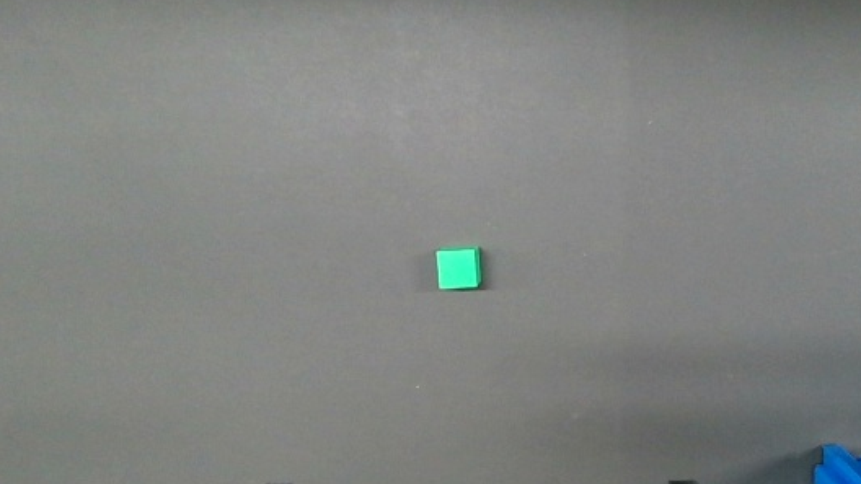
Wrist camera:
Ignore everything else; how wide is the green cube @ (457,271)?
around 4.2 cm
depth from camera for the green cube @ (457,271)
around 57.9 cm
